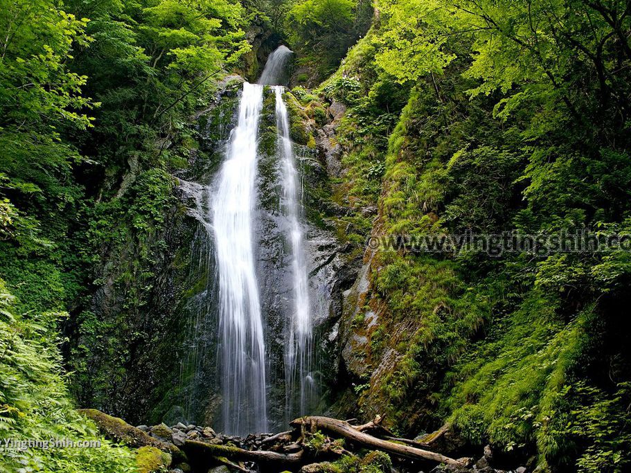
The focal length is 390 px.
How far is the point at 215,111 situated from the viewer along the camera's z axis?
50.9 feet

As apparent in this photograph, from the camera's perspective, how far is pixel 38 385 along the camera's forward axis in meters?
4.40

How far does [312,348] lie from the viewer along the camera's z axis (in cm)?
914

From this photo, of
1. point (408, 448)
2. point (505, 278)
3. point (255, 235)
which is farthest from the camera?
point (255, 235)

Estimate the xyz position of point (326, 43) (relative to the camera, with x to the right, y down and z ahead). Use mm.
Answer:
(561, -10037, 20336)

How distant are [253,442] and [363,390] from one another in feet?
7.32

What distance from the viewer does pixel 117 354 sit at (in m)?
9.34

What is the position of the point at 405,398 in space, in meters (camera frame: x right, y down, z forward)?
(1.52, 2.75, 6.67)

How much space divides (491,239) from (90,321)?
9405 mm

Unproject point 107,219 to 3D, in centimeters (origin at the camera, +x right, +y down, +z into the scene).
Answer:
(-593, -49, 1095)

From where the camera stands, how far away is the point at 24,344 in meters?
4.60

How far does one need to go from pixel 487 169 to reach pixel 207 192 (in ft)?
27.2

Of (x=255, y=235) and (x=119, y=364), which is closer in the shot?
(x=119, y=364)

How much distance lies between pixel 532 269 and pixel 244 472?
5.83m

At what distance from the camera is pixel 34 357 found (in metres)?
4.33

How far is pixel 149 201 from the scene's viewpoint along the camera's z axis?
37.3ft

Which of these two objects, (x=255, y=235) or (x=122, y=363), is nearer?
(x=122, y=363)

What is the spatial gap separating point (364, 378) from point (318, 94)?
12942mm

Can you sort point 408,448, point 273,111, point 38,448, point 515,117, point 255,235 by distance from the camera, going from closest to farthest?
point 38,448 < point 408,448 < point 515,117 < point 255,235 < point 273,111

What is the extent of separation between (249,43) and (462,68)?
15.0m

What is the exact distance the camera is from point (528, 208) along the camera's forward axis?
726cm

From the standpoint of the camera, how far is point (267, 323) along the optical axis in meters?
9.83

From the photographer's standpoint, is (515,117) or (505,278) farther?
(515,117)
